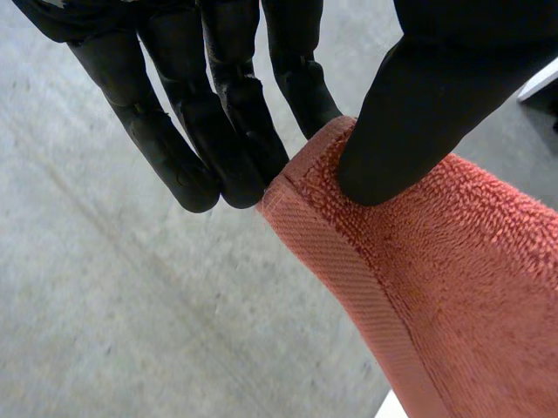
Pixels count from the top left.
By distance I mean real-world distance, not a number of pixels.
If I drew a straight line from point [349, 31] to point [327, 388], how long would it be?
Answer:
About 89.1 cm.
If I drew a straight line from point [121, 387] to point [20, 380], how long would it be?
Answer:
About 16.7 cm.
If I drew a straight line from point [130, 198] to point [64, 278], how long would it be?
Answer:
About 19.1 cm.
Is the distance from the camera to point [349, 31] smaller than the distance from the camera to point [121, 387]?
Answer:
No.
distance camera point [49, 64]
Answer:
It's 70.6 cm away.
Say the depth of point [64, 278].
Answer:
I'd estimate 64.0 cm.
